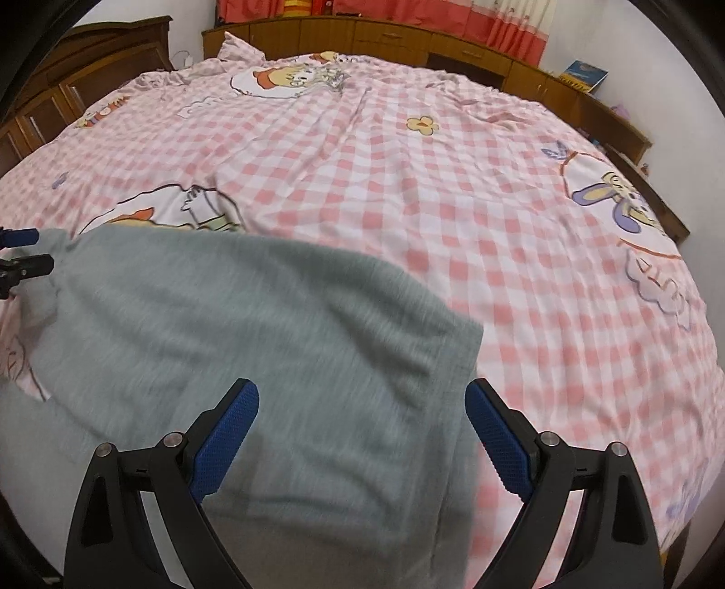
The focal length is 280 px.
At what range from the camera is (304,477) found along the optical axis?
0.421ft

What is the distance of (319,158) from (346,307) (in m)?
0.204

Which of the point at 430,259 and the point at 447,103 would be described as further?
the point at 447,103

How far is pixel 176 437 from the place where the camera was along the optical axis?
0.065 meters

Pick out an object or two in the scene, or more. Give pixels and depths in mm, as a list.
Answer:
- pants (226, 317): 181 mm
- whole bed (498, 226): 252 mm

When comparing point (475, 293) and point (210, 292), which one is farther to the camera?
point (475, 293)

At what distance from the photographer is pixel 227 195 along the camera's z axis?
8.79 inches

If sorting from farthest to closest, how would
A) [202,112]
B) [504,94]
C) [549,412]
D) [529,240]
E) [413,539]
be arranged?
1. [504,94]
2. [202,112]
3. [529,240]
4. [549,412]
5. [413,539]

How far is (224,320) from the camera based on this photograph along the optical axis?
0.591 ft

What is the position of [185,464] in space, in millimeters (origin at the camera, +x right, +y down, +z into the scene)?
(-50, 45, 57)

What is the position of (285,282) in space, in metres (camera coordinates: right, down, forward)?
(-0.054, -0.015, 0.188)

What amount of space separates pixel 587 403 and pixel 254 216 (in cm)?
32.6

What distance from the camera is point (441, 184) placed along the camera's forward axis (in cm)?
27.4

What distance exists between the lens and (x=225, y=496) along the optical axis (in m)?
0.120

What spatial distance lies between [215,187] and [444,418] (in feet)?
0.939

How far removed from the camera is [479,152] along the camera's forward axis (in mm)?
344

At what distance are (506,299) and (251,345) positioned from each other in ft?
0.655

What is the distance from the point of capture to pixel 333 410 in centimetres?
15.8
